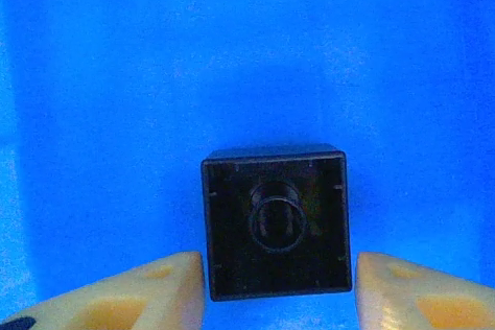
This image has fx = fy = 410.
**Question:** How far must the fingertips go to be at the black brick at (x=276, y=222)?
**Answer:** Around 12 mm, I'd say.

